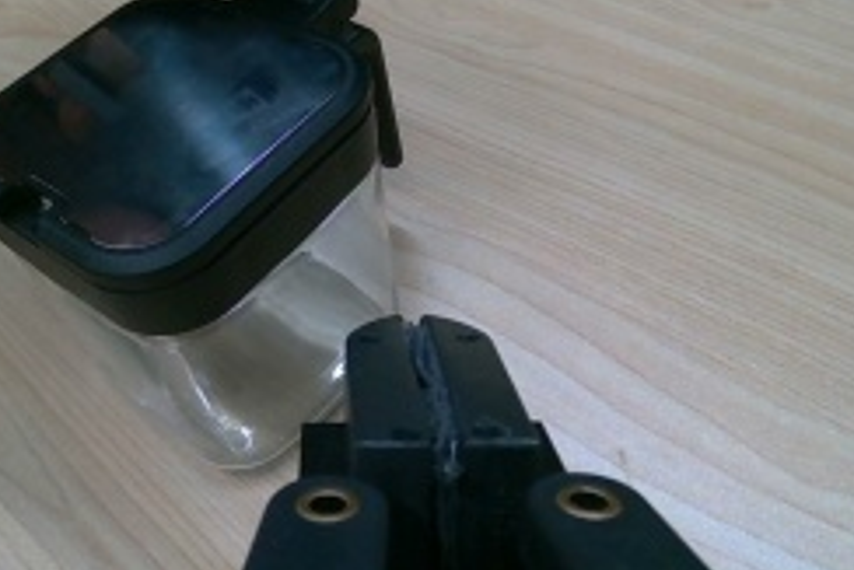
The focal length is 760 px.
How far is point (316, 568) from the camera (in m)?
0.062
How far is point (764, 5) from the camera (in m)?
0.290
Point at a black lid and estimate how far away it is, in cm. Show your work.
Location: (145, 152)
Edges: (44, 266), (297, 29)
Apparent size = sqrt((297 - 44)**2 + (266 - 29)**2) = 347 px
Actual size ~ 7.3 cm
Distance from the camera = focal length * actual size / apparent size = 760 * 7.3 / 347 = 16.0 cm
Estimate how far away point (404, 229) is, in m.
0.247
